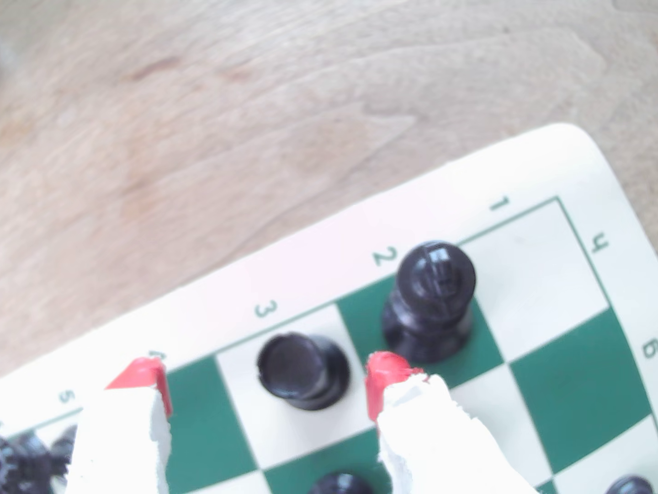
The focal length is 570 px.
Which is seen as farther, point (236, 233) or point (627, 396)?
point (236, 233)

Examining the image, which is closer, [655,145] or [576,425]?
[576,425]

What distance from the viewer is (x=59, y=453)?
0.455ft

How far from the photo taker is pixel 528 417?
0.466 ft

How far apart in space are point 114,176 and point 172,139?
2.5 cm

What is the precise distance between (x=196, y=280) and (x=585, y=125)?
5.35 inches

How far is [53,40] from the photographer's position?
21.8 centimetres

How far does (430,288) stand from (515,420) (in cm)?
6.4

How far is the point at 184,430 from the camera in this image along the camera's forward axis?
0.155m

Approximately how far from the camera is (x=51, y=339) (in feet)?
0.563

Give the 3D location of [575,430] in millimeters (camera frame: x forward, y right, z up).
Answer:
(138, 70, -52)

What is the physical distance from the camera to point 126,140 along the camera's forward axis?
191 mm

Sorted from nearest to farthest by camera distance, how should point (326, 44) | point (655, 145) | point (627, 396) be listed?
point (627, 396) → point (655, 145) → point (326, 44)

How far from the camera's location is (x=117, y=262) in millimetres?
176

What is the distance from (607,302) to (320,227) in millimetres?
90

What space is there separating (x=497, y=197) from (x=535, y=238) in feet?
0.056

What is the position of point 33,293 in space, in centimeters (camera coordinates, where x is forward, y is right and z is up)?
(17.8, -10.6, -1.6)

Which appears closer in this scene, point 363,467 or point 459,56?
point 363,467

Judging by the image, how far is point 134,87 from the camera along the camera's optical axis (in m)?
0.198

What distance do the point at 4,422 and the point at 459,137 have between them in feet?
0.614

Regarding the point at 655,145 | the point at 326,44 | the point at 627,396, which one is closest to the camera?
the point at 627,396

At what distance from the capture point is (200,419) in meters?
0.156

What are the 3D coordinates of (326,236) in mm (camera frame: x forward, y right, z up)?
(167, -1, 3)
